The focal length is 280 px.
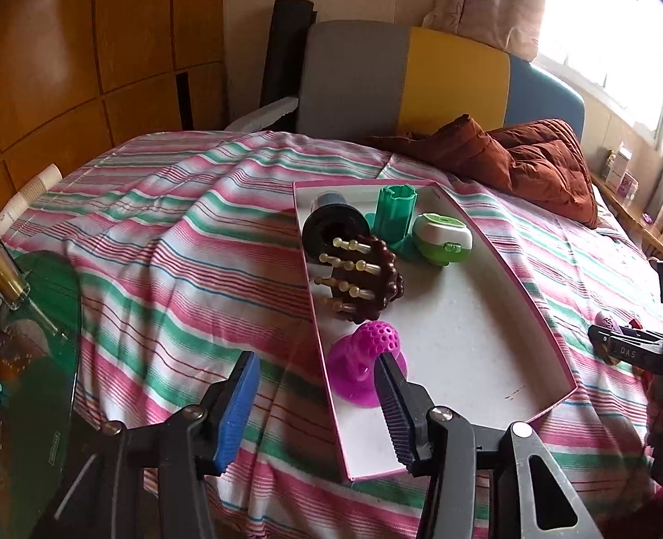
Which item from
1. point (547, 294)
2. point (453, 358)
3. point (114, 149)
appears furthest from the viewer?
point (114, 149)

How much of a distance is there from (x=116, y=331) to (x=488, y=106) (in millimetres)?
1133

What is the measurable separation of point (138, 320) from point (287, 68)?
43.96 inches

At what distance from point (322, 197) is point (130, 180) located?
39.6 centimetres

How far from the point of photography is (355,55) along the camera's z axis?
0.801 m

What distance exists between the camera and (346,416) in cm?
16.2

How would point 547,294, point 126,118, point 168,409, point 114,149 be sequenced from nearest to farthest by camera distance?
point 168,409
point 547,294
point 114,149
point 126,118

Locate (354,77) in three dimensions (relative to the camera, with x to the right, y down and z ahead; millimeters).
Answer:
(93, -689, 846)

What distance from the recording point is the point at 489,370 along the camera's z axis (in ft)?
0.616

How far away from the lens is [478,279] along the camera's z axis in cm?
25.9

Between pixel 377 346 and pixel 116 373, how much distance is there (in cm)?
18.7

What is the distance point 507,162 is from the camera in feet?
1.405

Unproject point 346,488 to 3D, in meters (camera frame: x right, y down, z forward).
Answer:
(0.011, 0.125, 0.127)

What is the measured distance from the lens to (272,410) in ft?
0.518

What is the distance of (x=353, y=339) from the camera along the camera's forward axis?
0.165 meters

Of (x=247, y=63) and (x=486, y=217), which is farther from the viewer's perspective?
(x=247, y=63)

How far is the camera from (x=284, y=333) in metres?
0.205

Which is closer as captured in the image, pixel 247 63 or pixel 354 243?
pixel 354 243

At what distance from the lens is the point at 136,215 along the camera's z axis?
31.4 centimetres

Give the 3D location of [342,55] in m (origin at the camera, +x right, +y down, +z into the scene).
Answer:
(0.054, -0.777, 0.812)

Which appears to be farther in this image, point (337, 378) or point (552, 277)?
point (552, 277)

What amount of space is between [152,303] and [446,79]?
1048 millimetres

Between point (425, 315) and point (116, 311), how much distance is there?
26.8 cm
